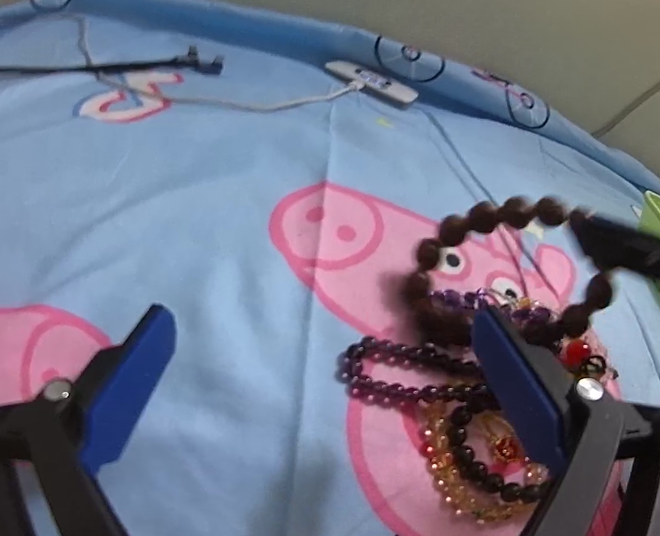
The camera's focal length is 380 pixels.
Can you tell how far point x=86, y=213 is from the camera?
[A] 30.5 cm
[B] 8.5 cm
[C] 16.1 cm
[C] 16.1 cm
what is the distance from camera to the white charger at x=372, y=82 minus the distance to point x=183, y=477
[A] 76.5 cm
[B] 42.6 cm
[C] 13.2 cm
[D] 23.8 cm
[D] 23.8 cm
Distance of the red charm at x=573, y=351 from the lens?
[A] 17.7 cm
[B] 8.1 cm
[A] 17.7 cm
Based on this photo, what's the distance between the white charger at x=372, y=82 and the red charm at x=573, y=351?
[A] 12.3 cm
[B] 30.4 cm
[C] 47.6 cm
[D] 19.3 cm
[B] 30.4 cm
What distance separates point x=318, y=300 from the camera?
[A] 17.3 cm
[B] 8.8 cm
[A] 17.3 cm
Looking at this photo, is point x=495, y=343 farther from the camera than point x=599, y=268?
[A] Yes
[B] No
[B] No
